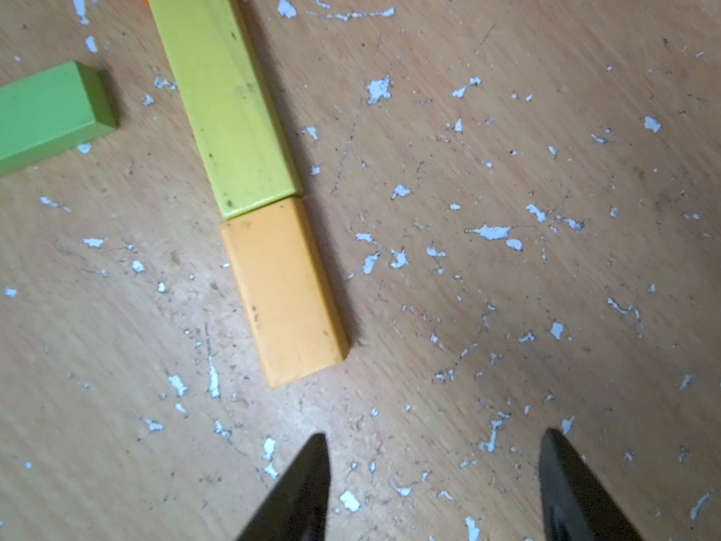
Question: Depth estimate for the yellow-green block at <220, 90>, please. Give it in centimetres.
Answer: around 16.0 cm

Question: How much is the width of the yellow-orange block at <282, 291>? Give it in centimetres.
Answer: around 3.1 cm

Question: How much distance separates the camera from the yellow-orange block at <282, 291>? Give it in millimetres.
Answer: around 154 mm

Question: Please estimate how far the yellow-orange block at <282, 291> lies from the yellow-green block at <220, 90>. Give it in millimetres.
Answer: around 75 mm

